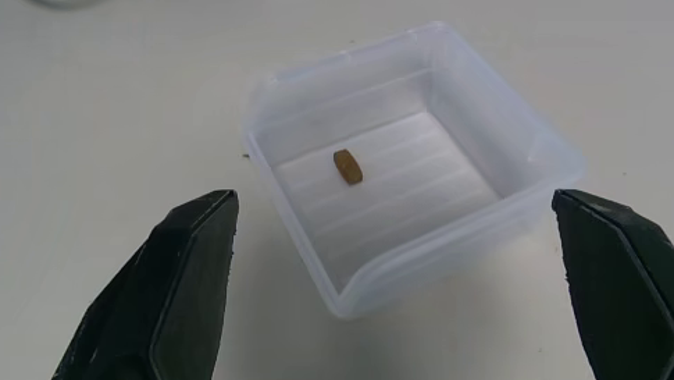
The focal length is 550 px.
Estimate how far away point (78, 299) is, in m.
0.181
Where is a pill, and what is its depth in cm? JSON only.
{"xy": [349, 166], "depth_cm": 21.7}
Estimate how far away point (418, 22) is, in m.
0.268
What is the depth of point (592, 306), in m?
0.104
